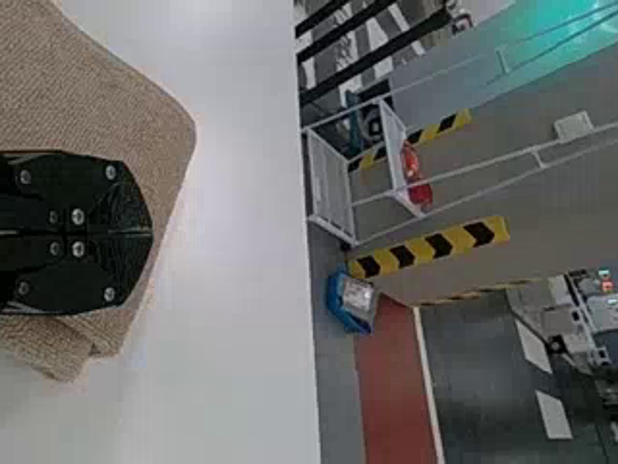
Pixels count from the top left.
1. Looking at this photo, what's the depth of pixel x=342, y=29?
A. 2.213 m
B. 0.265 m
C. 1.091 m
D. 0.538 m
A
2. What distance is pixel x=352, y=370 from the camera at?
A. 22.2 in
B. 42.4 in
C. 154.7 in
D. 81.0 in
D
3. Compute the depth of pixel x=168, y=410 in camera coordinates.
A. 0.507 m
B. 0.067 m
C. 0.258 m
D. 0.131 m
C
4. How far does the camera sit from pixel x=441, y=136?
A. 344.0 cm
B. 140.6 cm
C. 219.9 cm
C
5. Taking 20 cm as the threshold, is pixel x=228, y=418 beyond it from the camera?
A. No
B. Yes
B
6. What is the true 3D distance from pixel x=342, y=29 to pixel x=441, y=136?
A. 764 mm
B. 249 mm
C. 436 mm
A
